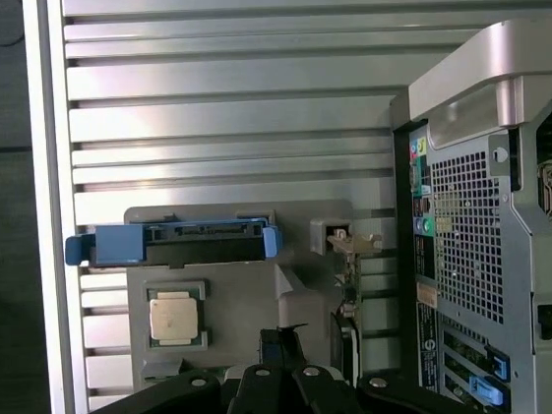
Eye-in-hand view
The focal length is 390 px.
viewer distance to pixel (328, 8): 38 cm.
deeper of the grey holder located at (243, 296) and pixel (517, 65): The grey holder located at (243, 296).
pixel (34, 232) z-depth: 118 cm.
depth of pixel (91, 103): 37 cm.
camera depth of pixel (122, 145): 37 cm.
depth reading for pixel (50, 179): 37 cm.
